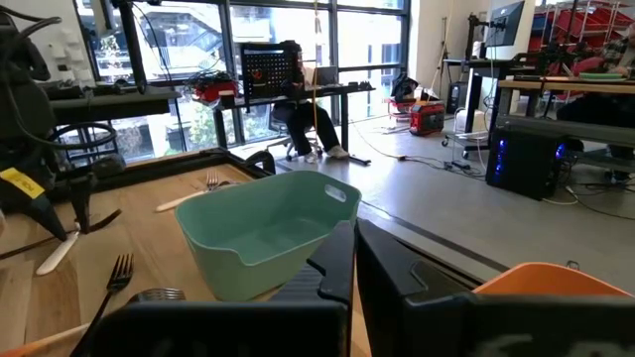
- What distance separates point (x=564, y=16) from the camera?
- 304.0 cm from the camera.
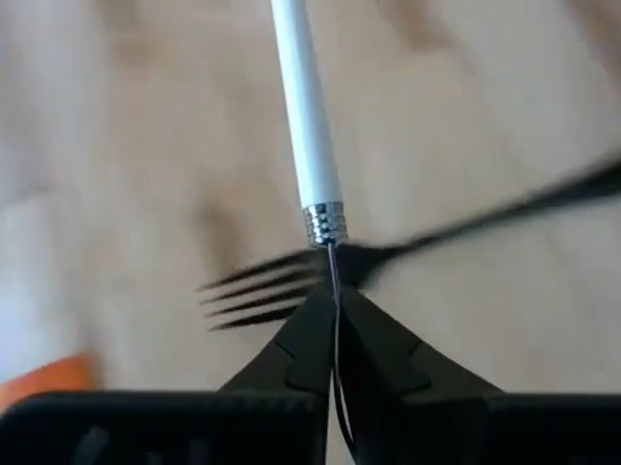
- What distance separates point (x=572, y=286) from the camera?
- 14.0 cm from the camera.
